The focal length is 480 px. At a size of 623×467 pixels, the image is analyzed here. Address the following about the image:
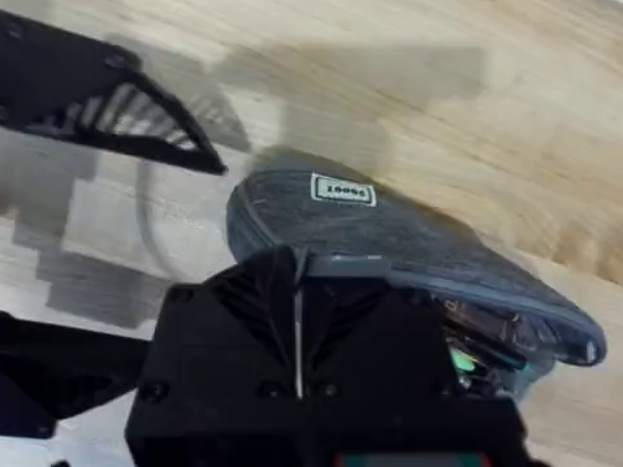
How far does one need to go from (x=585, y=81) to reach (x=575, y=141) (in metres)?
0.038

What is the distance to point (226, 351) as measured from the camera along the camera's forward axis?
137mm

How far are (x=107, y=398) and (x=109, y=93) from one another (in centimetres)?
14.4

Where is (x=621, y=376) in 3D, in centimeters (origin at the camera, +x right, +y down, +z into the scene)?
(23.3, 10.8, 36.8)

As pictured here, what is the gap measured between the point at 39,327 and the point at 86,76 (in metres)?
0.121

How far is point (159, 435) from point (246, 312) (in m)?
0.048

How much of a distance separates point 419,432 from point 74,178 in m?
0.265

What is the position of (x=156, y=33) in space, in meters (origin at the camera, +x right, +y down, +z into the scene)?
(-0.093, -0.121, 0.281)

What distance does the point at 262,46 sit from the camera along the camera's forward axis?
0.288 m

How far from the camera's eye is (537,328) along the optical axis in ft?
0.968

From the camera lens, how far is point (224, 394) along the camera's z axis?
12.5cm

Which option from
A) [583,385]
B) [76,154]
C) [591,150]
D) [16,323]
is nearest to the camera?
[16,323]

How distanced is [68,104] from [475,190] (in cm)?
25.0

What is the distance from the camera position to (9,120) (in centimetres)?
17.1

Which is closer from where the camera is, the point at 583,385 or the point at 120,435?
the point at 120,435

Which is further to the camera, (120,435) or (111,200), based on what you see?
(120,435)

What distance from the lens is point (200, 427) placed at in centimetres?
11.7

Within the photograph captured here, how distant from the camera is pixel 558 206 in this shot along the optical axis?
13.01 inches

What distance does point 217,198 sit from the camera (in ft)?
1.009

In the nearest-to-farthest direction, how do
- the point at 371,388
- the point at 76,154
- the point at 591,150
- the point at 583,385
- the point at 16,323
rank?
1. the point at 371,388
2. the point at 16,323
3. the point at 76,154
4. the point at 591,150
5. the point at 583,385

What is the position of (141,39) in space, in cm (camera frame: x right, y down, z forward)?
(-10.3, -11.7, 28.1)

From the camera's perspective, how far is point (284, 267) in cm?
17.7

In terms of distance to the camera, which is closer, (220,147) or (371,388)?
(371,388)
